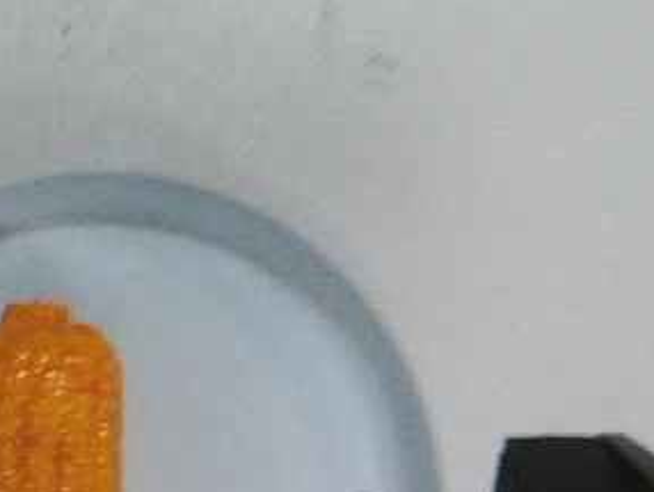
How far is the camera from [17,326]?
268 mm

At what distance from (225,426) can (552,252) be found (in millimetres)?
106

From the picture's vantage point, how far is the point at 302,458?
0.310 metres

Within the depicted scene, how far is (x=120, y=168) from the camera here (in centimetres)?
31.4

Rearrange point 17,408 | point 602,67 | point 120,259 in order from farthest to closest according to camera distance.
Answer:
point 602,67, point 120,259, point 17,408

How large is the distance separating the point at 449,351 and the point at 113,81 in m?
0.122

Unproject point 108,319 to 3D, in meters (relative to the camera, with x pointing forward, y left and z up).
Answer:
(0.307, 0.060, -0.020)

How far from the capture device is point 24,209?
1.001 feet

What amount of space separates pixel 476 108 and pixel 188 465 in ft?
0.431

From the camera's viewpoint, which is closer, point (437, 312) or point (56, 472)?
point (56, 472)

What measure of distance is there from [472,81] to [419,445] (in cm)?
10.6

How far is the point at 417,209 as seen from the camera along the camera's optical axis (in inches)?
12.88

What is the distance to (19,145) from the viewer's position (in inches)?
12.20

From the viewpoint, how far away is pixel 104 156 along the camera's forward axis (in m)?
0.314

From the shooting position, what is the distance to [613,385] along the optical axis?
0.331m

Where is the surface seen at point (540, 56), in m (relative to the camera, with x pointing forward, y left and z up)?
(0.340, -0.062, 0.056)

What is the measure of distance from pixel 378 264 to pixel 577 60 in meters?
0.085

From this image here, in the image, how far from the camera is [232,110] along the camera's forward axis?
1.055 feet

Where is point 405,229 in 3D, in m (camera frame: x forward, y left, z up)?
(0.326, -0.022, 0.005)

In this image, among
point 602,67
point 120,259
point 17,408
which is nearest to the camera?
point 17,408

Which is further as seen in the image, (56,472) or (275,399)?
(275,399)

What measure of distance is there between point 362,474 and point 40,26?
155mm
